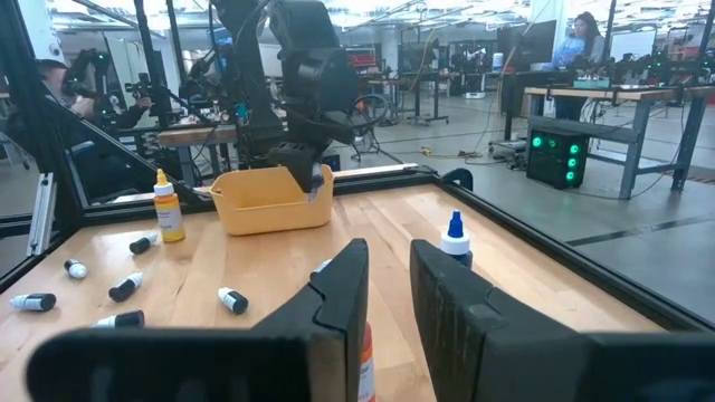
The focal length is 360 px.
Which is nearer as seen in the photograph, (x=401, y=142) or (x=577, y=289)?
(x=577, y=289)

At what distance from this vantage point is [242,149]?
70.2 cm

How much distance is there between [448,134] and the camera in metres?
4.71

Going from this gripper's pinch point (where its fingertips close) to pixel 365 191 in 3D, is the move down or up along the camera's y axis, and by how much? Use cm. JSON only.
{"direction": "up", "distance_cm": 3.5}

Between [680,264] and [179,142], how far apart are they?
2.85 metres

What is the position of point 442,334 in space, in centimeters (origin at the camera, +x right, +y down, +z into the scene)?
(1.9, 3.0, 7.9)

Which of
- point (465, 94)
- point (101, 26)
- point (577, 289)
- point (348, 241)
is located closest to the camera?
point (577, 289)

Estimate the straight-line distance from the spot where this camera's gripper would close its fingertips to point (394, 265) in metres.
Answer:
0.39

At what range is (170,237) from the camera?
58.4 centimetres

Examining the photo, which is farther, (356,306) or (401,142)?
(401,142)

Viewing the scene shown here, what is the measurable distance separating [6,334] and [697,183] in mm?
4459

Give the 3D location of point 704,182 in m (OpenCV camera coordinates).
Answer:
(3.139, -0.146, 3.230)

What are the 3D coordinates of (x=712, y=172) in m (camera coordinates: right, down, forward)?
(3.270, -0.241, 3.292)

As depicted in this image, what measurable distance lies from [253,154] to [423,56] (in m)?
4.47

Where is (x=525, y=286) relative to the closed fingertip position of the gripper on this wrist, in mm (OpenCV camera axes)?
(188, 85, 315)

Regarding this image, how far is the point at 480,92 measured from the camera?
482.7 cm

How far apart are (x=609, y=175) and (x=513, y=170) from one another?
0.88 metres

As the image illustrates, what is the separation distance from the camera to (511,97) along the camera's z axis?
4100 millimetres

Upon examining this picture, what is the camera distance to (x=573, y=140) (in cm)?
311.1

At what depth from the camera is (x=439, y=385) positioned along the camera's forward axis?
8.3 centimetres

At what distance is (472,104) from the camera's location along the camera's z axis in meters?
5.01

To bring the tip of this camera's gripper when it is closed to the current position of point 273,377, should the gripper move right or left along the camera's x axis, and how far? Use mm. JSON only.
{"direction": "left", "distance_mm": 19}

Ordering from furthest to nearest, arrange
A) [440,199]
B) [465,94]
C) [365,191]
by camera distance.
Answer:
1. [465,94]
2. [365,191]
3. [440,199]

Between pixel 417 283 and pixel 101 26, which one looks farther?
pixel 101 26

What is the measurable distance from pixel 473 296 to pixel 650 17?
15.538ft

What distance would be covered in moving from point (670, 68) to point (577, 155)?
2.991 ft

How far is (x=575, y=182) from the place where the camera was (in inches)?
128.46
